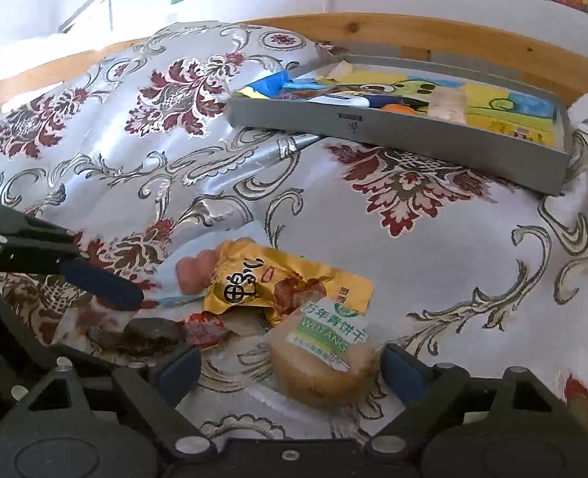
Pixel x=107, y=204 and pixel x=434, y=172: which one is nearer to the camera?
A) pixel x=434, y=172
B) pixel x=107, y=204
A)
Checking: how far is pixel x=253, y=433 from pixel x=20, y=155?
A) 896 mm
B) 258 mm
C) 480 mm
C)
How far is pixel x=141, y=218 from me, looking through this camera?
A) 308 mm
B) 593 mm
A)
What's the depth of pixel x=504, y=114 in this frame?
A) 695 mm
B) 72 mm
C) 153 mm
D) 326 mm
D)
What's the distance from my viewpoint to pixel x=498, y=284?
A) 108 mm
B) 170 mm
B)
Estimate the true distance between pixel x=434, y=172 and pixel x=498, y=284.
A) 57 mm
B) 97 mm
C) 164 mm
D) 34 mm
B)
